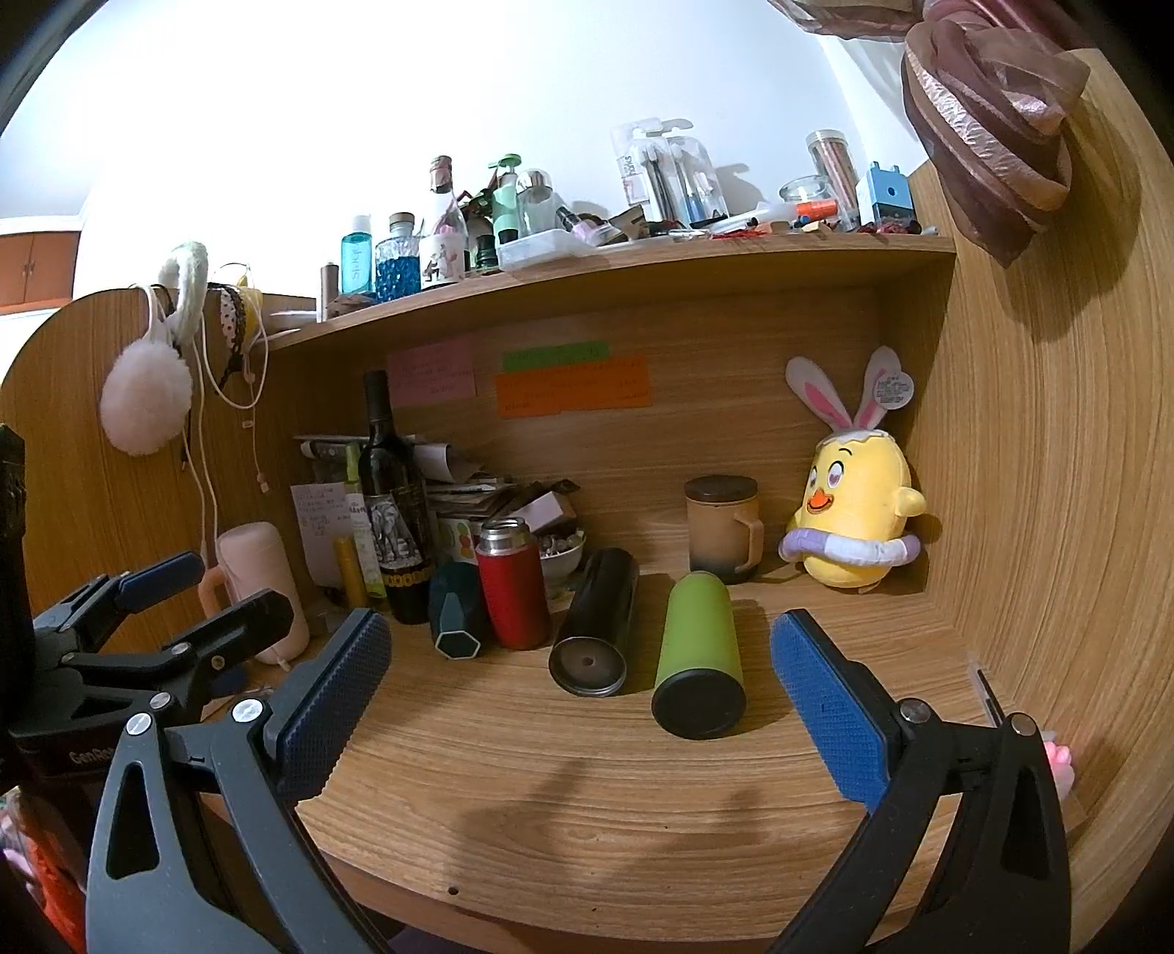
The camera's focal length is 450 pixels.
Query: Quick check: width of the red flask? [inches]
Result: 2.3
